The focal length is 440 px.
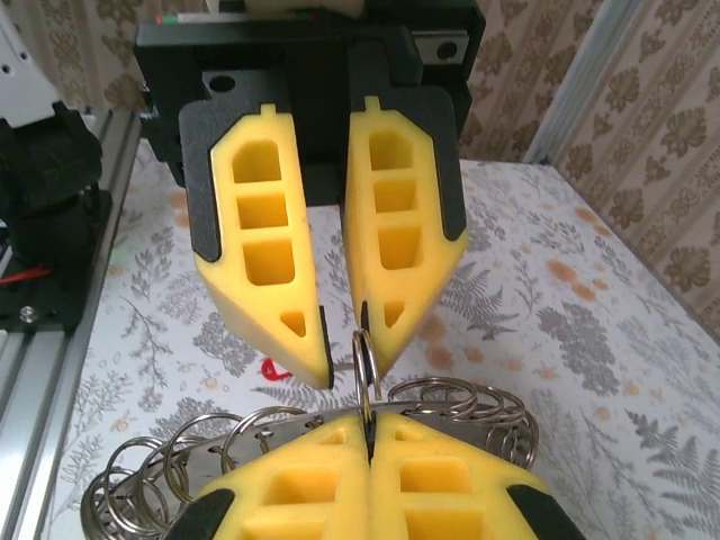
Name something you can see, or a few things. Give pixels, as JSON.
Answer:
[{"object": "key", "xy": [270, 369]}, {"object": "keyring", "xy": [450, 398]}]

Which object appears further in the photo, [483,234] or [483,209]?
[483,209]

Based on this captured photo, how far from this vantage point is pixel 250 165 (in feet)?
0.351

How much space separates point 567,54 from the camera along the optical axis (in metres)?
0.760

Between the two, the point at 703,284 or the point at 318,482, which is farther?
the point at 703,284

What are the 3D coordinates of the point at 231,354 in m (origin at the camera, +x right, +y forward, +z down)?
(-0.120, 0.397, 0.077)

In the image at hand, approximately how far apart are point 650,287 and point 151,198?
67.1 cm

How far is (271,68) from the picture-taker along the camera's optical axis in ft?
0.373

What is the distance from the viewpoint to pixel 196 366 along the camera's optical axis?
0.383 meters

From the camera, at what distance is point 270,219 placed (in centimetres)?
10.7

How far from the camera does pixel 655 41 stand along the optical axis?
66.8 centimetres

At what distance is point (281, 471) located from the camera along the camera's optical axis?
70 millimetres

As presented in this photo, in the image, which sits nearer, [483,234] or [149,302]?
[149,302]

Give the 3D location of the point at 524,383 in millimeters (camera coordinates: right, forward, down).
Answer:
(163, 442, 114)

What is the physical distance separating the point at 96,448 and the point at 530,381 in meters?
0.387

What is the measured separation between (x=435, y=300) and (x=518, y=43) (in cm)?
76.4

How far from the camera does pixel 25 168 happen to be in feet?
1.087

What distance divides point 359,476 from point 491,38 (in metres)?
0.791
